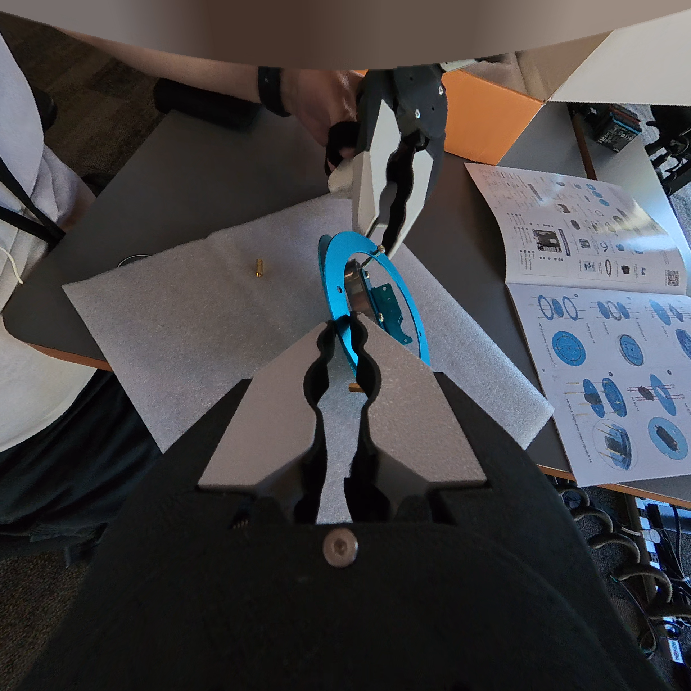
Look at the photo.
[INFO] Distance (the point at (525, 134), the point at (64, 582)) (cm): 131.2
[INFO] larger camera distance the point at (582, 110) or the point at (648, 401): point at (582, 110)
[INFO] the point at (525, 134) depth (from camera) (cm): 48.8
[INFO] the point at (81, 546) distance to camera (cm): 63.7
[INFO] front-most of the point at (132, 435), the point at (101, 71): point at (132, 435)
[INFO] the point at (64, 582) range from camera (cm): 66.0
